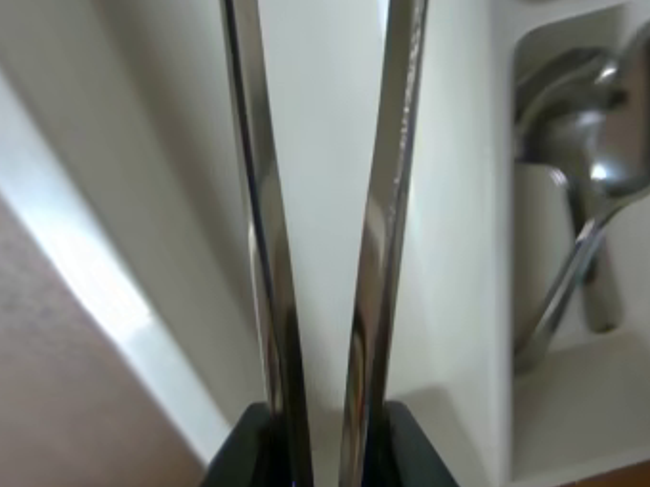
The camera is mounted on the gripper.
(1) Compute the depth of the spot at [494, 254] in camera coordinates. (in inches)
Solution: 7.3
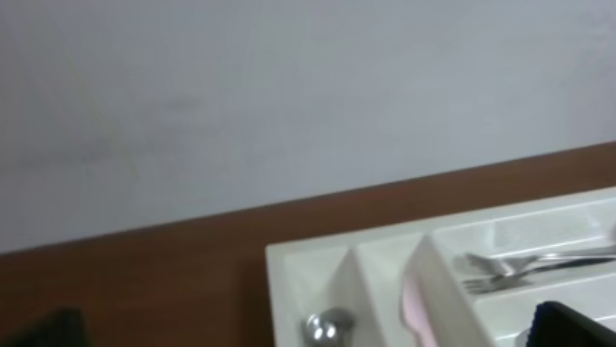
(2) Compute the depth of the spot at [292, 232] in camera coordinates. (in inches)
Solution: 24.4
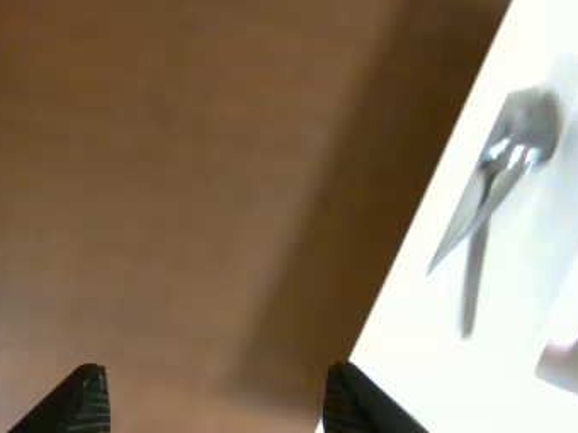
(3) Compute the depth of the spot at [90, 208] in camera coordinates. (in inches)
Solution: 12.6
